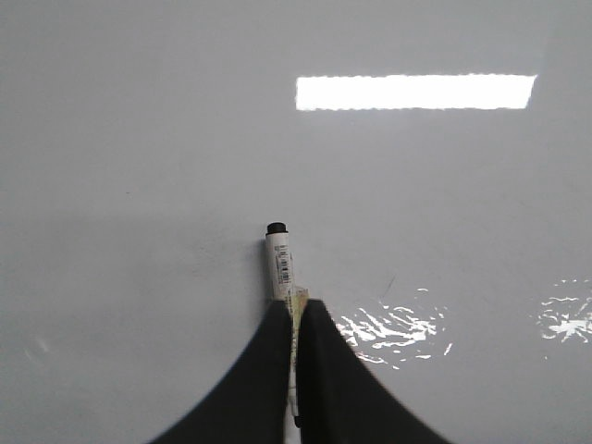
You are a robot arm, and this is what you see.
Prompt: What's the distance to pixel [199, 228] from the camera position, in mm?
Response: 330

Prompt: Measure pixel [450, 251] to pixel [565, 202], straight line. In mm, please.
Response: 102

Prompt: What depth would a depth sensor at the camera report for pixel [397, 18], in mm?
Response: 372

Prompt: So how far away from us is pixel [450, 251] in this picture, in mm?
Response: 343

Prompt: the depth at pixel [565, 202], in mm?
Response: 359

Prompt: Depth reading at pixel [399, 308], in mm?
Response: 332

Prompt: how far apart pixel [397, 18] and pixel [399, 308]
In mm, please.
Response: 230

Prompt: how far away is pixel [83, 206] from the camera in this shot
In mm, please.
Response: 326

